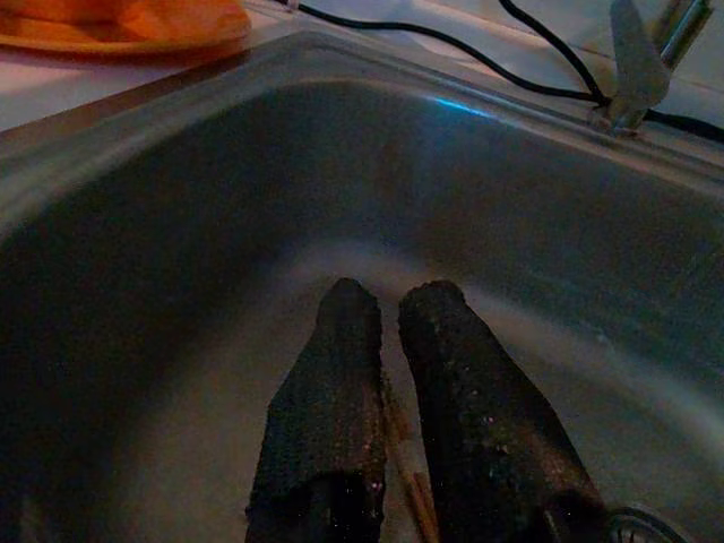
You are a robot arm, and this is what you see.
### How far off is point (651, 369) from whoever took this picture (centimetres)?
37.1

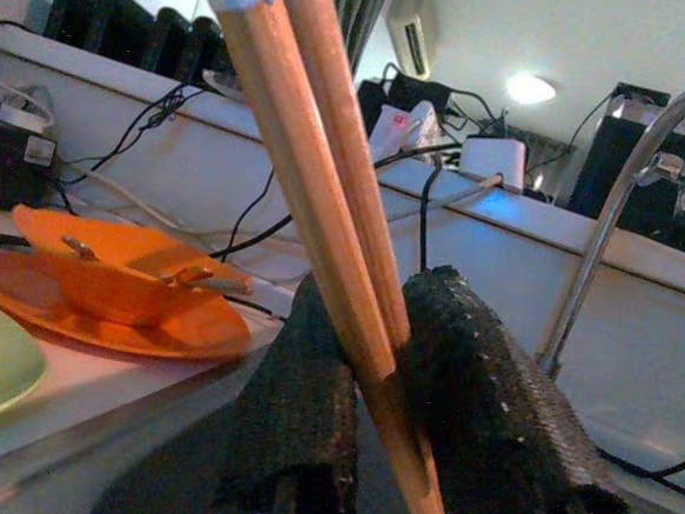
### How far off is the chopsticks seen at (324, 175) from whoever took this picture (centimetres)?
6.2

